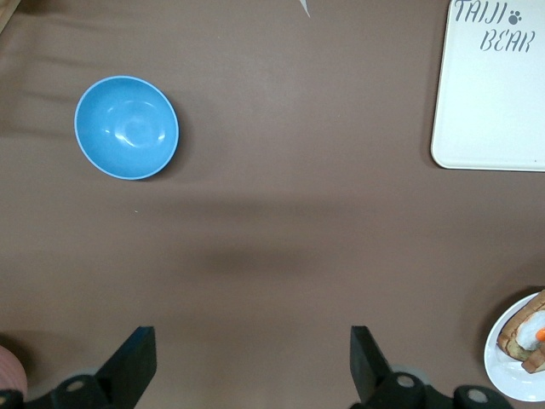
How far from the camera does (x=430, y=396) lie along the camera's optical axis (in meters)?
0.10

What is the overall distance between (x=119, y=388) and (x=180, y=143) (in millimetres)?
419

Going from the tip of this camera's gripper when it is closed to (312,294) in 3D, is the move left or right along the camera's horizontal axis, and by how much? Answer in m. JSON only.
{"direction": "right", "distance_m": 0.074}

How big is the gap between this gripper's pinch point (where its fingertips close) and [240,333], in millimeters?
432

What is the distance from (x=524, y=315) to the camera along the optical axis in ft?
1.82

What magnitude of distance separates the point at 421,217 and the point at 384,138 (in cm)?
14.8

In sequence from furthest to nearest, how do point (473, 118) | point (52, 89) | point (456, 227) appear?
point (456, 227), point (473, 118), point (52, 89)

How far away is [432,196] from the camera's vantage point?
0.54m

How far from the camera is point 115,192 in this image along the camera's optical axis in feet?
1.65

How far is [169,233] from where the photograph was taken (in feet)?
1.71

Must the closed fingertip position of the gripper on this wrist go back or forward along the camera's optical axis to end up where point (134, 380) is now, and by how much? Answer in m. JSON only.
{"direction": "back", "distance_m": 0.036}

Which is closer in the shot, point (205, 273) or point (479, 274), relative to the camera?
point (205, 273)

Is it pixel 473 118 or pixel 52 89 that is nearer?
pixel 52 89

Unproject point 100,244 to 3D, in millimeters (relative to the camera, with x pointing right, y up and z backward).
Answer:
(-275, -56, -517)

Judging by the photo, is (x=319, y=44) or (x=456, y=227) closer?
(x=319, y=44)

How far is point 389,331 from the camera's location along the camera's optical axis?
586 millimetres

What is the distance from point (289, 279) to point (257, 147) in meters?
0.22

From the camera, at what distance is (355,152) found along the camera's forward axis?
51.5cm

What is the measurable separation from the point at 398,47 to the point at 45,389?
0.80m

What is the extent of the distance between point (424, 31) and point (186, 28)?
1.142ft

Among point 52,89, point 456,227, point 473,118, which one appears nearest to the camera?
point 52,89

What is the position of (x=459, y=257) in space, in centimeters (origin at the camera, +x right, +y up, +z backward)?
(31.8, -8.5, -56.6)

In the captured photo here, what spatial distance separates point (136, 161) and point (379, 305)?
460 millimetres

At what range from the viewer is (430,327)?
1.936ft

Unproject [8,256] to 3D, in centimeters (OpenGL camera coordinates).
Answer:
(-41.8, -7.6, -51.1)

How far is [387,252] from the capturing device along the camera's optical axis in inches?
21.80

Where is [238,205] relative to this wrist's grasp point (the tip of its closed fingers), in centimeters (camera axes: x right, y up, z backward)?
(-4.7, 6.6, -35.5)
